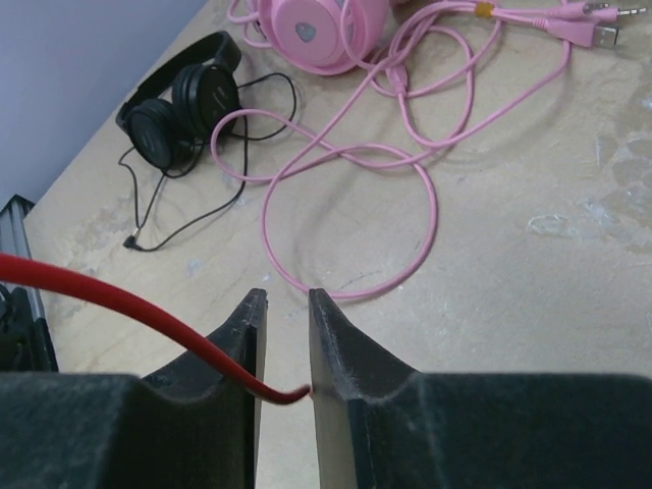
Q: Moving forward 16 centimeters along where it's aimed, does the hand stay short of the black headphones at (x=164, y=126)? True or false?
A: True.
Q: Work out how far left or right the pink headphones at (x=300, y=24) is from the claw. Report lengths in centimeters. Digits only. Use signs: + is right.
A: 0.8
Q: how far sideways is the black headphones at (x=164, y=126) from the tool tip
Report lengths in centimeters. Digits only. Count right as positive.
A: -11.8
Q: What is the projected distance from the fingertips to the pink headphones at (x=300, y=24) along the approach direction, in centimeters? Digits only.
A: 26.8
